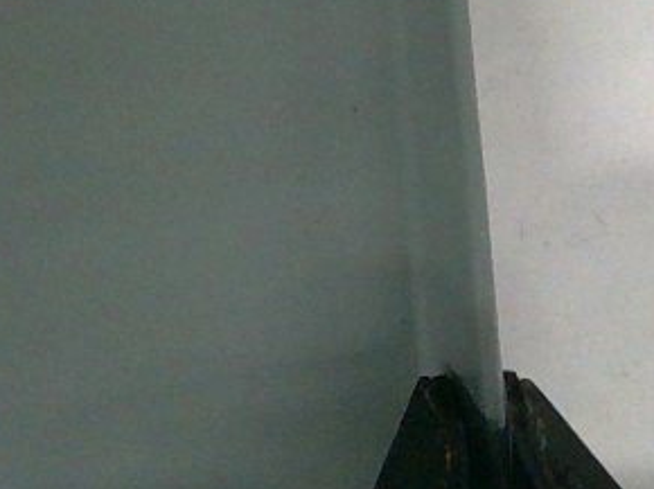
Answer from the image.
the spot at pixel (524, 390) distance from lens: 9 cm.
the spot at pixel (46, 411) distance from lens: 12 cm.
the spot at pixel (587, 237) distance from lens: 12 cm.
